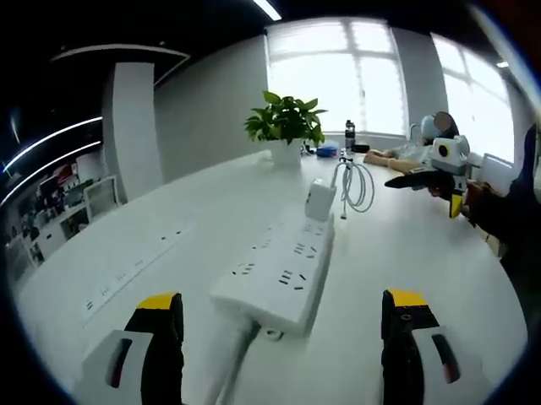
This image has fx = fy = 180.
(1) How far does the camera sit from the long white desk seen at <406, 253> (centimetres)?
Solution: 19.7 centimetres
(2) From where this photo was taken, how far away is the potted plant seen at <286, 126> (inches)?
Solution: 26.4 inches
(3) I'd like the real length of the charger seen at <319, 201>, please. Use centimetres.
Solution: 5.4 centimetres
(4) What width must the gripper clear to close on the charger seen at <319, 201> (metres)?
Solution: 0.036 metres
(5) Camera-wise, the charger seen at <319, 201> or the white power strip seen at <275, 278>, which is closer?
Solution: the white power strip
